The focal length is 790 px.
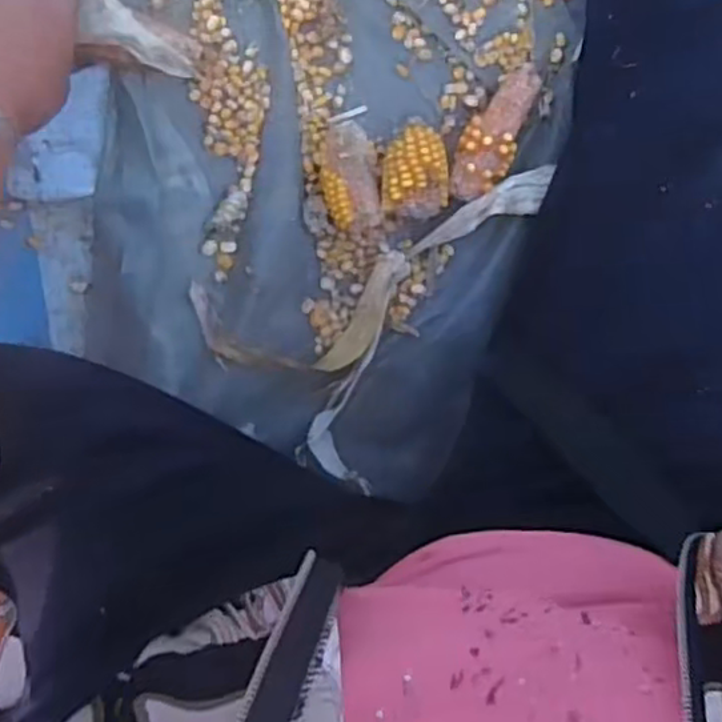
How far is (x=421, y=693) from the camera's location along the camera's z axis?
1.002ft

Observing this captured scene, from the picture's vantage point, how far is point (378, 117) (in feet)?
1.778

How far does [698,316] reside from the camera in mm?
458

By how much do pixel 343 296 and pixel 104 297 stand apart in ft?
0.534

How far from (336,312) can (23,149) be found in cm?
23.9

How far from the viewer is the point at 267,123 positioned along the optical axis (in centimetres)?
53.1

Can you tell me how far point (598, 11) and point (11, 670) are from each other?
0.474 metres

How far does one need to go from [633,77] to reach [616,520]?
0.859 ft

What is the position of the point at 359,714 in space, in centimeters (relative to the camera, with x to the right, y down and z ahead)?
(0.0, 11.1, 29.6)

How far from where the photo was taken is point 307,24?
524 mm

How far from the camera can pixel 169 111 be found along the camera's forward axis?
51.7 centimetres

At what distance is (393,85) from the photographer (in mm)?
535

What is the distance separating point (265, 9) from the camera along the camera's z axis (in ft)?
1.704

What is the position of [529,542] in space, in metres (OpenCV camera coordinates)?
(0.084, 0.082, 0.417)

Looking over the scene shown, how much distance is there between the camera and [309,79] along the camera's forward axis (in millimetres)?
534

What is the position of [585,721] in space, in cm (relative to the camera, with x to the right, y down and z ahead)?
(7.3, 11.0, 28.7)
